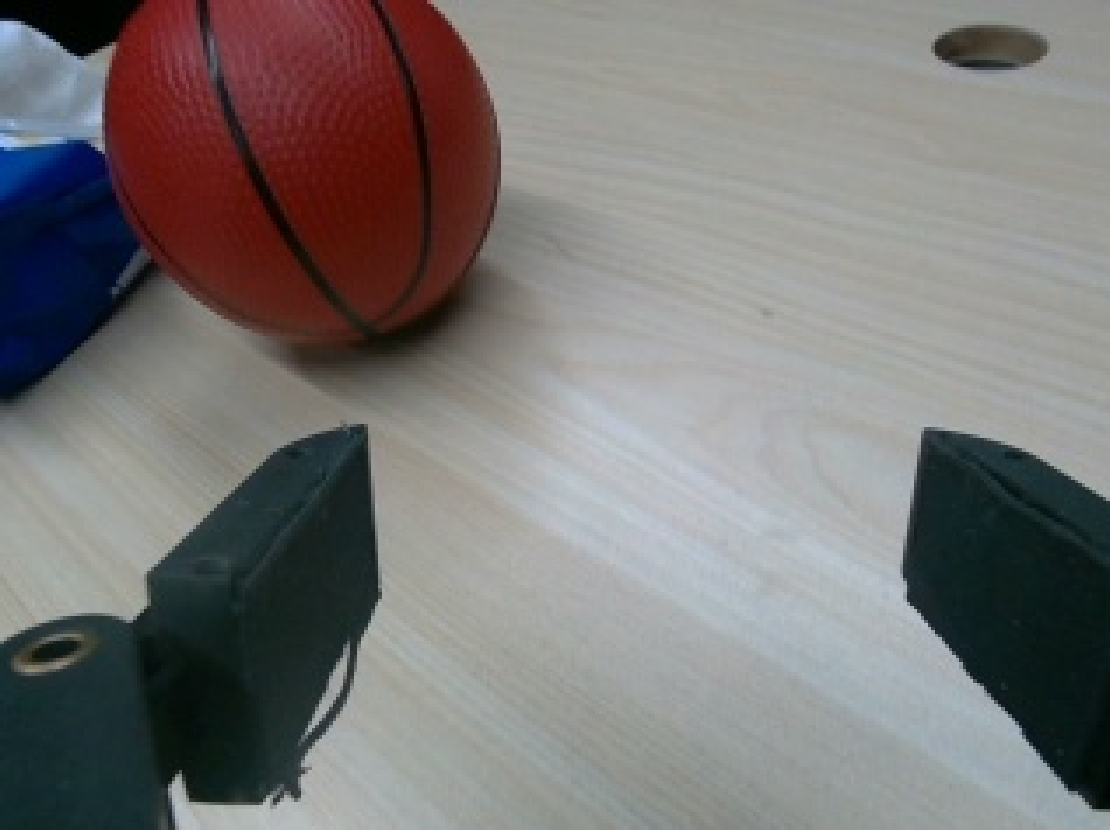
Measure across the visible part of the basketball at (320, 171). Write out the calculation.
Real size ≈ 11.4 cm
Opposite edges: (110, 171), (498, 171)
Size in pixels = 498 − 110 = 388 px
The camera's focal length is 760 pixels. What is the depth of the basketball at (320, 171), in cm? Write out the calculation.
Depth = focal length × real size ÷ size in pixels = 760 × 11.4 ÷ 388 = 22.3 cm
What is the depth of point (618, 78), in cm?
39.8
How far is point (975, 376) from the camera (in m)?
0.234
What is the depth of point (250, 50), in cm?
19.9
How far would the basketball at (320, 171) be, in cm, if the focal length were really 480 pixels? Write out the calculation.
Depth = focal length × real size ÷ size in pixels = 480 × 11.4 ÷ 388 = 14.1 cm
